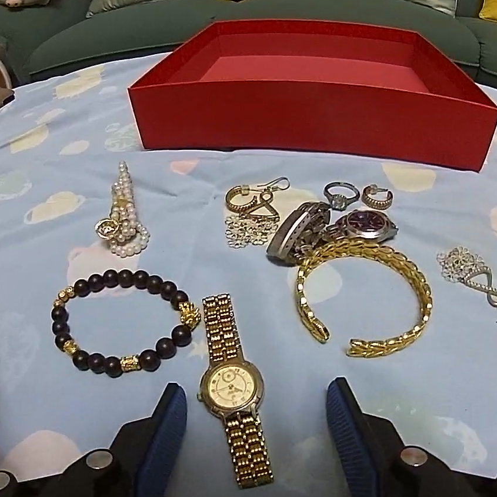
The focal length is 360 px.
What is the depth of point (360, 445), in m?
0.084
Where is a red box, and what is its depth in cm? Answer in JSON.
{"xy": [248, 84], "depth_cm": 18.5}
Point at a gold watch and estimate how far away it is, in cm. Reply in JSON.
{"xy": [232, 384], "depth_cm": 12.5}
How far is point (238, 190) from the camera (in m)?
0.198
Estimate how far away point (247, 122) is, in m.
0.206
